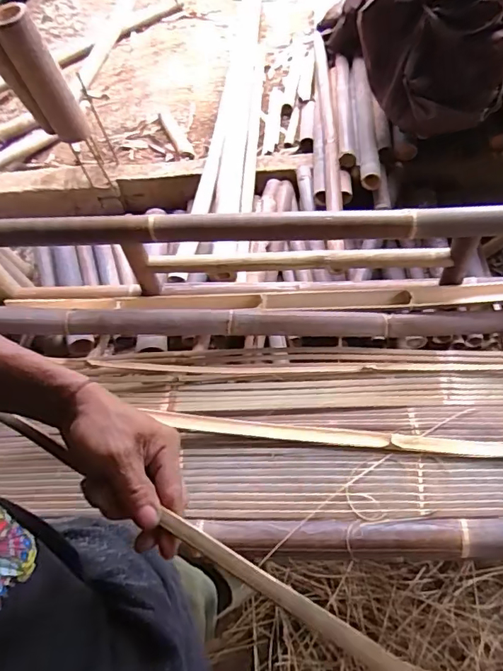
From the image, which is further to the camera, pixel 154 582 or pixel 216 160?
pixel 216 160

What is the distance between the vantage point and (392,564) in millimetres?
1191

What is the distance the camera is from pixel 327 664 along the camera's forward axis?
111.8cm

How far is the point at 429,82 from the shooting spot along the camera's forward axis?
129.9 cm

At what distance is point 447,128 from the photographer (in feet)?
4.53

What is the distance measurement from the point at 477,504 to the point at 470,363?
1.067 feet

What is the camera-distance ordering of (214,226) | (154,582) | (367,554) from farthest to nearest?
(214,226) → (367,554) → (154,582)

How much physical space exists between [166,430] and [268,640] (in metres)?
0.99

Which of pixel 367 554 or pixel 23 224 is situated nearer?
pixel 367 554

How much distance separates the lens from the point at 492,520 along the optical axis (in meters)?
0.93

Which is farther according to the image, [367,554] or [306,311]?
[306,311]

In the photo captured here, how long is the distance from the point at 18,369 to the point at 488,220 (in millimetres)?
989

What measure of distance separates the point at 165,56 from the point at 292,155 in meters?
1.01

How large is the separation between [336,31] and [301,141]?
0.60 meters

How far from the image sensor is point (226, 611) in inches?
47.56

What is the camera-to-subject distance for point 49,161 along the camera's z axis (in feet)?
6.38

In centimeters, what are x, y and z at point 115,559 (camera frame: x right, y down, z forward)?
(-11.8, 20.0, 46.6)

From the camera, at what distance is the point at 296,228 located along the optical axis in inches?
42.60

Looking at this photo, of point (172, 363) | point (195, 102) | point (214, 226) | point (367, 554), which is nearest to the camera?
point (367, 554)

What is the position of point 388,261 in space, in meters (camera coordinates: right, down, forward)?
(0.351, -0.191, 1.153)

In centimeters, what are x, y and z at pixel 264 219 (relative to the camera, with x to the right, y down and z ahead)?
(3.6, -27.5, 109.0)

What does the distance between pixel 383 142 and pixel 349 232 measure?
2.291ft

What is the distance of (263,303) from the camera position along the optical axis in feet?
4.08
